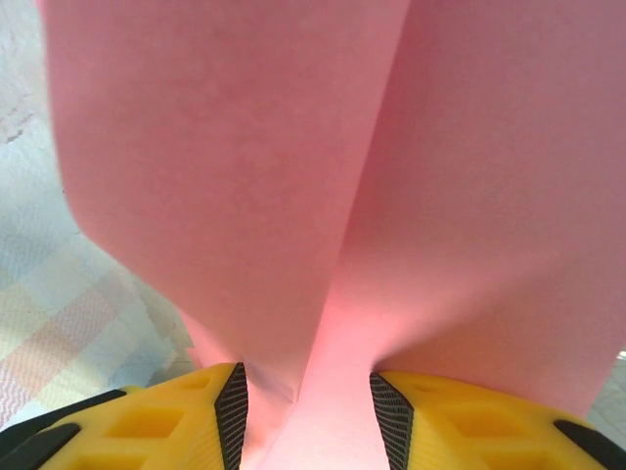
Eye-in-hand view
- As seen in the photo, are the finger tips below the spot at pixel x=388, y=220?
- Yes.
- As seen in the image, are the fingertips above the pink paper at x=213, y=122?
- No.
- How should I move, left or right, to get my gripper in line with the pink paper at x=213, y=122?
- Confirmed: left.
